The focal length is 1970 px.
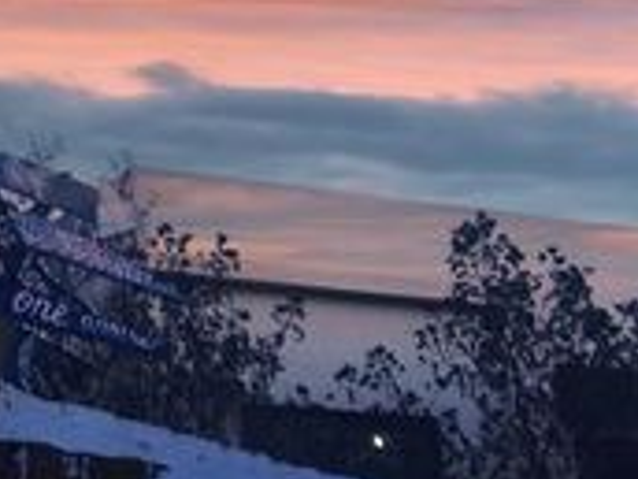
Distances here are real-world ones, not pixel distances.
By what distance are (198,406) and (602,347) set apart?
4531 millimetres

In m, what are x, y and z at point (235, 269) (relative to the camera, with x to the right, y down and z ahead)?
(-1.05, 0.37, 24.74)

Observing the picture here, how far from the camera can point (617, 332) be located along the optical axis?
2258 centimetres

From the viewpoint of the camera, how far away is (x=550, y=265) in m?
27.1

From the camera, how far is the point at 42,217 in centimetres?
961

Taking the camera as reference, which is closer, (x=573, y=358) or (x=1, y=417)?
(x=1, y=417)

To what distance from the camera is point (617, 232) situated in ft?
95.9

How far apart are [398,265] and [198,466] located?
15878 millimetres

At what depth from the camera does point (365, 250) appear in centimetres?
2713

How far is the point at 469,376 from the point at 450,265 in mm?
1848

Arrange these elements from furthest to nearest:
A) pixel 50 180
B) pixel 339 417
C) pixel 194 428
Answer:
pixel 339 417 → pixel 194 428 → pixel 50 180

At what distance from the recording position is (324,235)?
88.3 ft

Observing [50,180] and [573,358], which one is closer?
[50,180]

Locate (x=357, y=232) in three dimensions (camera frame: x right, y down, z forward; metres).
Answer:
(0.51, -0.11, 27.24)

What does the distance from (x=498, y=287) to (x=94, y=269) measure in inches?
542

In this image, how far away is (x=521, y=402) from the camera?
22.3 meters

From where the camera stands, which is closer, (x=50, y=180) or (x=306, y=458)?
(x=50, y=180)

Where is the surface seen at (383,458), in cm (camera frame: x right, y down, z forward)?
(74, 259, 2388)

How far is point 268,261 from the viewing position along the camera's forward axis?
26095mm

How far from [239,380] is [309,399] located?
2873 millimetres

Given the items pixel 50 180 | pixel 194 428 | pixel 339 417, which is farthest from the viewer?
pixel 339 417

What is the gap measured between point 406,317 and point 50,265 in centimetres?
1786

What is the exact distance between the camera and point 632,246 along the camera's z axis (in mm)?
29256
